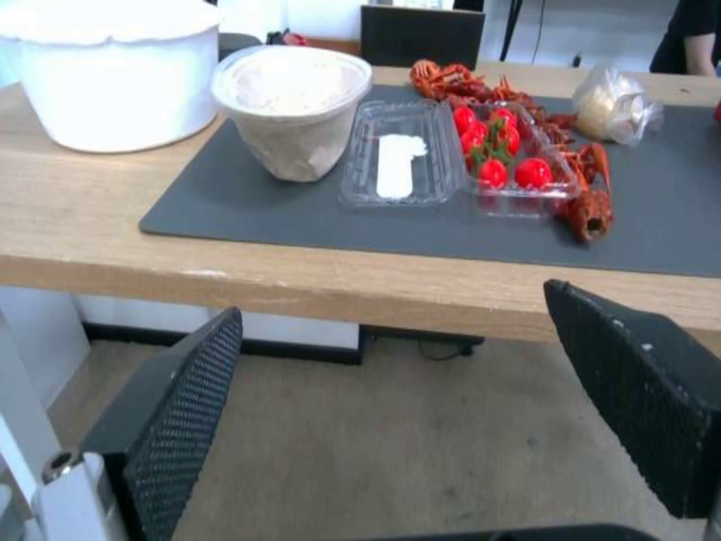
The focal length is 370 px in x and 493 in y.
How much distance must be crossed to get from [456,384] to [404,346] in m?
0.211

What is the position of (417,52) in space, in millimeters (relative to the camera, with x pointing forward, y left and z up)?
(700, -111, 318)

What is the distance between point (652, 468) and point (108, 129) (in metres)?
0.474

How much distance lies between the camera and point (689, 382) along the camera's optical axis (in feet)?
0.229

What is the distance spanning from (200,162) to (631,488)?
1.267 meters

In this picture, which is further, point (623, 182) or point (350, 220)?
point (623, 182)

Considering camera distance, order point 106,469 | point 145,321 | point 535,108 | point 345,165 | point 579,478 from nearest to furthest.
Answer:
point 106,469 → point 345,165 → point 535,108 → point 579,478 → point 145,321

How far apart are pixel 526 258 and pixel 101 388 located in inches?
55.27

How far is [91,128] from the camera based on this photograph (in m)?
0.385

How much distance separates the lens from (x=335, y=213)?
0.342 meters

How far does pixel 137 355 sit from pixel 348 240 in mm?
1302

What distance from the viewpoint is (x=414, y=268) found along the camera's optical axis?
295 millimetres

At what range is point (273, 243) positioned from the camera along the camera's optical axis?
0.310m

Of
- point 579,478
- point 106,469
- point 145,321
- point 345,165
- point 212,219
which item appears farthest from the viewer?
point 145,321

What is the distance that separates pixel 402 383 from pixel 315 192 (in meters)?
0.965

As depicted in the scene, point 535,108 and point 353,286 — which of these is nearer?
point 353,286

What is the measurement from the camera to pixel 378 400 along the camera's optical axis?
1196 mm

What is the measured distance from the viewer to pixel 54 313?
1185mm

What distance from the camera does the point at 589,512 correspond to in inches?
38.78

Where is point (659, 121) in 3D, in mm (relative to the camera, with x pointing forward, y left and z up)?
(473, -392, 150)

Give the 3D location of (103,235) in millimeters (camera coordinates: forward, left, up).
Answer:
(314, 221, 25)

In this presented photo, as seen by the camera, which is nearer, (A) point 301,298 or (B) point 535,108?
(A) point 301,298

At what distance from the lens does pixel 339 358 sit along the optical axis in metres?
1.286
